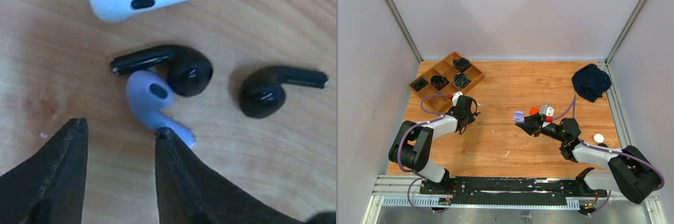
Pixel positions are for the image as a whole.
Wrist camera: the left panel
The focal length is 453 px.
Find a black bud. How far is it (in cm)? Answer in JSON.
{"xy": [173, 66], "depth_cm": 14.6}
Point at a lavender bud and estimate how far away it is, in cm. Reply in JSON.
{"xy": [150, 100], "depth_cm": 14.7}
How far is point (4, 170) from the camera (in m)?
0.151
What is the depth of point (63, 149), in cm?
11.7
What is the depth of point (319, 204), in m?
0.168
